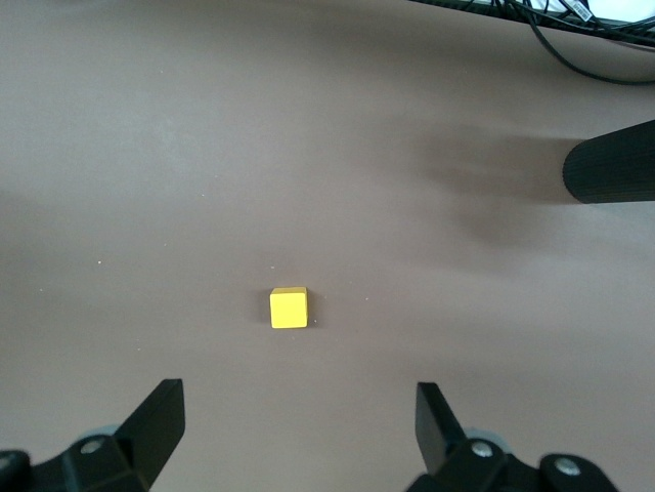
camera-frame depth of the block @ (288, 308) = 56 centimeters
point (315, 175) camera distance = 59 centimeters
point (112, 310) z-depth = 61 centimeters
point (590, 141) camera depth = 55 centimeters
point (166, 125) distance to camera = 59 centimeters
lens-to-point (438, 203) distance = 60 centimeters
